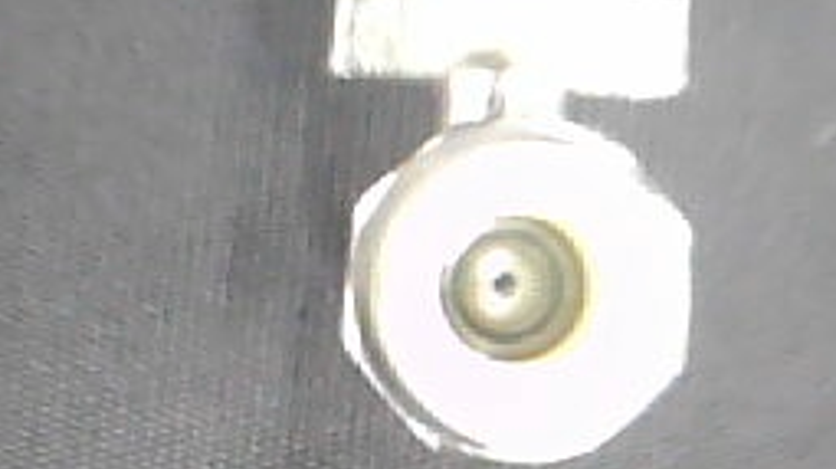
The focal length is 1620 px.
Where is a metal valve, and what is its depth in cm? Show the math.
Pixel: (519, 260)
Edges: (354, 217), (675, 212)
Size in the image = √((675 − 354)² + (217 − 212)²) = 321 px
True size ≈ 3.9 cm
Depth = focal length × true size ÷ size in the image = 1620 × 3.9 ÷ 321 = 19.7 cm
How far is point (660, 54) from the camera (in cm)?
21.9
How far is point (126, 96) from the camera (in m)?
0.27
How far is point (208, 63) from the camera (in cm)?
26.6
